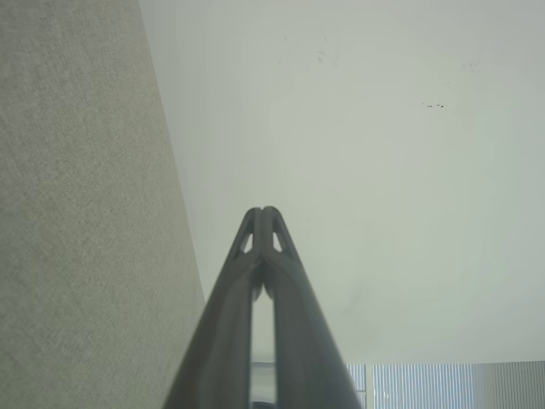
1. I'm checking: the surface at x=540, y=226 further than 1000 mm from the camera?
No.
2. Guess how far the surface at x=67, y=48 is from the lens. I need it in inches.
Looks like 6.6 in.
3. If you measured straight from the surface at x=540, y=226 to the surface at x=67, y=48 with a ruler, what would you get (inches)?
That's roughly 38.4 in.
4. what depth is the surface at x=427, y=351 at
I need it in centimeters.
The surface at x=427, y=351 sits about 99.1 cm away.
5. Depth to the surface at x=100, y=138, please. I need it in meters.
It's about 0.204 m away.
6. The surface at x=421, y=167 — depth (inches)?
Its depth is about 24.6 in.
